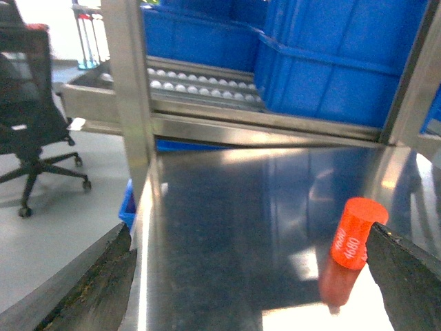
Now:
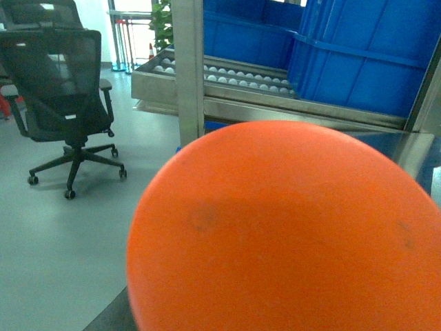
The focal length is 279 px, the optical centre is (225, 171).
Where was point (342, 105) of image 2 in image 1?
[312, 116]
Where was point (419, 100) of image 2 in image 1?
[395, 111]
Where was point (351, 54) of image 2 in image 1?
[320, 60]
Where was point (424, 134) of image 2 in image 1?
[400, 147]
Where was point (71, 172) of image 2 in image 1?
[26, 187]
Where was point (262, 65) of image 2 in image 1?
[227, 68]
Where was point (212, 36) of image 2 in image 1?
[170, 37]
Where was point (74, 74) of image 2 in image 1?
[20, 78]
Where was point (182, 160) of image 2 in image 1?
moved
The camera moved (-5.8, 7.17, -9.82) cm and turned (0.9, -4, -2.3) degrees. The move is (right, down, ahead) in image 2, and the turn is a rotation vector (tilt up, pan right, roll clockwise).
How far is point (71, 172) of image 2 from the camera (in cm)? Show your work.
In image 1: (26, 187)
Lens distortion: small
With the camera's turn undone = (26, 187) rotated by (-0.9, 4, 2.3) degrees = (53, 183)
Parallax in x = 53 - 71 = -18 px
Pixels from centre = 53 - 225 = -172 px
Depth = (focal length * move right - pixels from centre * move ahead) / parallax = (279 * (-5.8) - (-172) * (-9.82)) / (-18) = (-1618.2 - 1689.04) / (-18) = -3307.24 / (-18) = 183.7 cm
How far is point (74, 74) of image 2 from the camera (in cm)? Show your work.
In image 1: (20, 78)
Lens distortion: small
With the camera's turn undone = (20, 78) rotated by (-0.9, 4, 2.3) degrees = (53, 80)
Parallax in x = 53 - 74 = -21 px
Pixels from centre = 53 - 225 = -172 px
Depth = (focal length * move right - pixels from centre * move ahead) / parallax = (279 * (-5.8) - (-172) * (-9.82)) / (-21) = (-1618.2 - 1689.04) / (-21) = -3307.24 / (-21) = 157.5 cm
